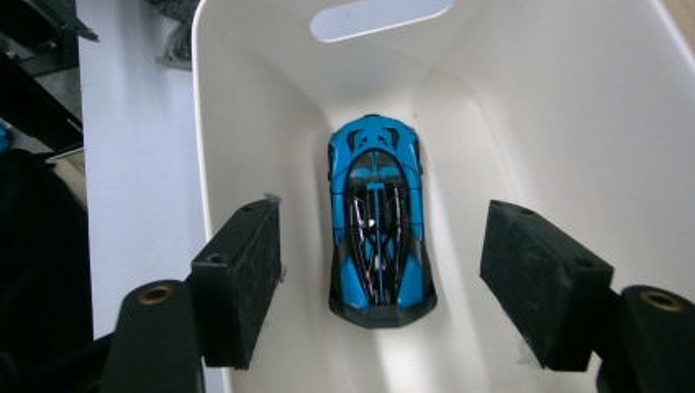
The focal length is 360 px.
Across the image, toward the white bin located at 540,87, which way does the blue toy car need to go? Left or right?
right
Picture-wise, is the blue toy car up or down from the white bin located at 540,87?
down
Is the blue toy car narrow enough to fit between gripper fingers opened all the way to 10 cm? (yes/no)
yes
